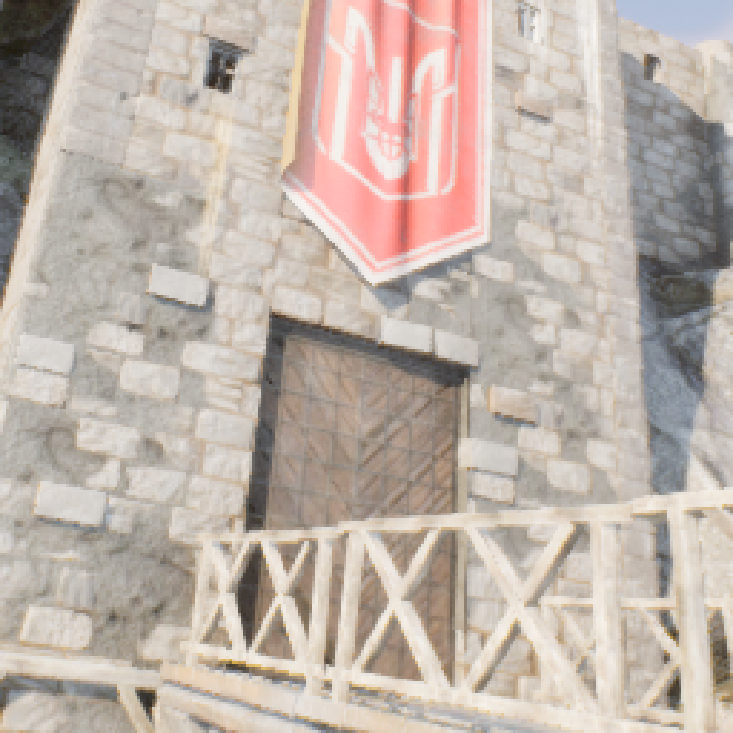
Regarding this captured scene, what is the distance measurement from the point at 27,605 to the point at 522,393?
22.6 feet

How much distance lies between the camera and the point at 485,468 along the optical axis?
12644mm

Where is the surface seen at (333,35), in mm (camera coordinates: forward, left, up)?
(12726, 453, 4811)

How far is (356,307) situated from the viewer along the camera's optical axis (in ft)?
40.1

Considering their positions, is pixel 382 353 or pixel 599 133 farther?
pixel 599 133

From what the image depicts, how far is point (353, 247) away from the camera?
12068 mm

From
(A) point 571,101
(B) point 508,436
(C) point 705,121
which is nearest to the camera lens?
(B) point 508,436

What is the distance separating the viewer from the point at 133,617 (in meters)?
10.1

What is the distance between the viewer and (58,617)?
31.7 feet

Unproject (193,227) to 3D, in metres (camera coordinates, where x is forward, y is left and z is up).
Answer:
(11.17, 2.16, 1.74)

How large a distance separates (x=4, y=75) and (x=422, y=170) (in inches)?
262

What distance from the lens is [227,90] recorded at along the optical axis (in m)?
12.4

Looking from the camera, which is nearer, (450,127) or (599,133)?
(450,127)

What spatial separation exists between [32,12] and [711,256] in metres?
14.9

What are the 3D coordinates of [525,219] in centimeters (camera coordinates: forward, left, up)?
(1406, -236, 229)

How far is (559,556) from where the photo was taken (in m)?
5.44

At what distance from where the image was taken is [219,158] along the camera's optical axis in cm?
1153

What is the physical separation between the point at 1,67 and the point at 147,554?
793cm

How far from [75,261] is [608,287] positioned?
818 centimetres

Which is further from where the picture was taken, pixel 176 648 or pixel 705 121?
pixel 705 121

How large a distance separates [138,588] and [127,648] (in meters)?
0.56

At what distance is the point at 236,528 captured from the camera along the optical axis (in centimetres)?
1082

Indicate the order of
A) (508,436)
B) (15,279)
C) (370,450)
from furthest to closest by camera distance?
(508,436), (370,450), (15,279)
